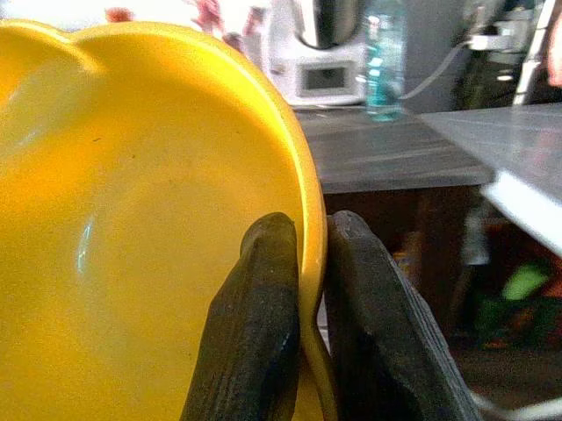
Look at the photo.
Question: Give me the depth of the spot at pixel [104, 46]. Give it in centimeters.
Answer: 10.3 centimeters

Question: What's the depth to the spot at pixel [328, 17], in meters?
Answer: 0.771 meters

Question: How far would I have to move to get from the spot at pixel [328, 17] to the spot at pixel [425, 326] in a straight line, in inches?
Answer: 32.9 inches

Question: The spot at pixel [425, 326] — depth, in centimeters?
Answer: 6.0 centimeters

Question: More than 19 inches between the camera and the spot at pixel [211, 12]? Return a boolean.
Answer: true

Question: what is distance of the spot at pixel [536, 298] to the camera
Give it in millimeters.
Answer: 869 millimeters

